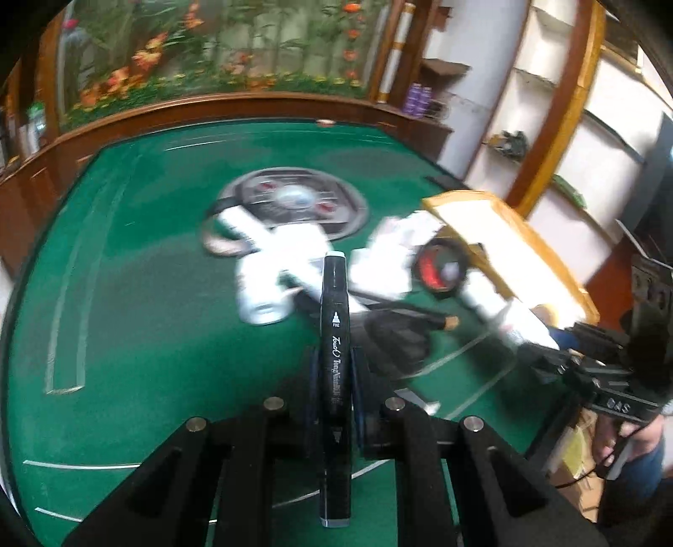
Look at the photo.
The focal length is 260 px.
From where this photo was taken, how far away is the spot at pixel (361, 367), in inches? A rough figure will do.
4 in
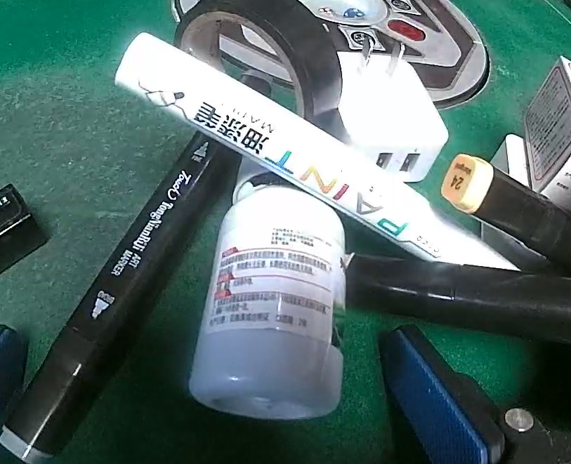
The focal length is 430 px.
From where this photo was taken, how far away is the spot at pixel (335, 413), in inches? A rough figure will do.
4 in
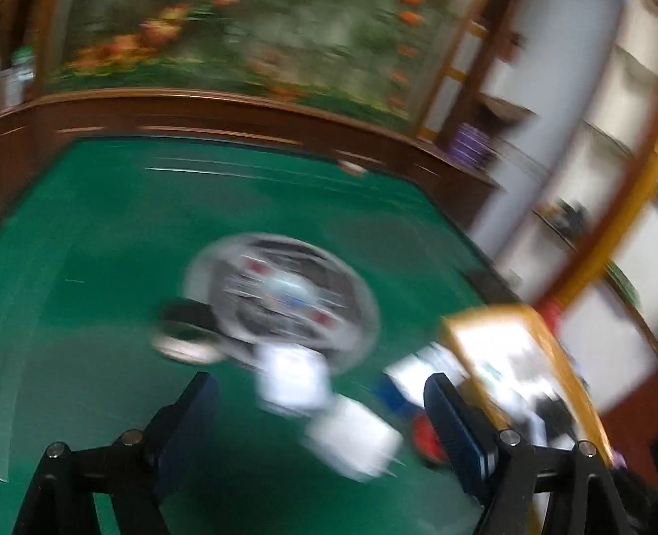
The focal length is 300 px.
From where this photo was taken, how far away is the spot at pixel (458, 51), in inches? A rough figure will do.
46 in
